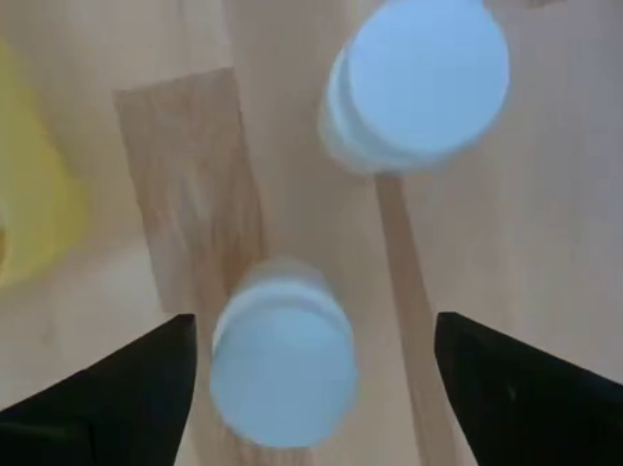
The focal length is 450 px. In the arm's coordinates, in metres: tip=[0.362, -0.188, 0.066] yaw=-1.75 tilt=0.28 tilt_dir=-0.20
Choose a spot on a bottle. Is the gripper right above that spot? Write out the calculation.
Bottle: at (284, 370)
Where the gripper would land: (321, 333)
Gap right in the image ≈ -0.009 m
Gap up in the image ≈ -0.009 m
Image right, in the arm's axes = (cos(yaw), sin(yaw)) = (cos(-1.75), sin(-1.75)) = (-0.178, -0.984)
Image up, in the arm's axes = (-sin(yaw), cos(yaw)) = (0.984, -0.178)
Move = gap right × image right + gap up × image up = -0.009 × (-0.178, -0.984) + (-0.009) × (0.984, -0.178) = (-0.007, 0.010) m
Goal = tip + move = (0.362, -0.188) + (-0.007, 0.010) = (0.355, -0.178) m
Distance to move = √((-0.007)² + 0.010²) = 0.012 m
Lined up (within 0.02 m)? 0.012 < 0.02, so yes
